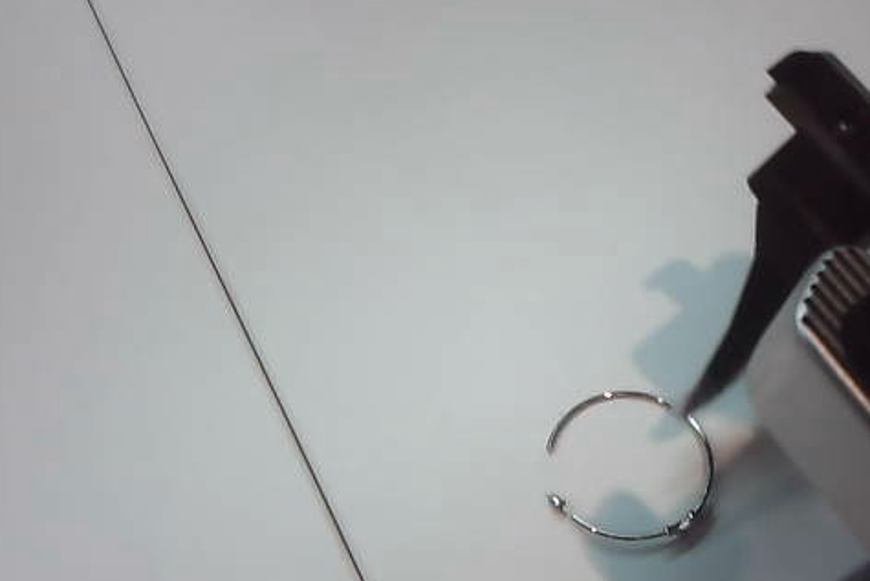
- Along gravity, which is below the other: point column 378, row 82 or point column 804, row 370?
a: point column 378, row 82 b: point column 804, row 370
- a
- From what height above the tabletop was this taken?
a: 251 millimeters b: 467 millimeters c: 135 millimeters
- a
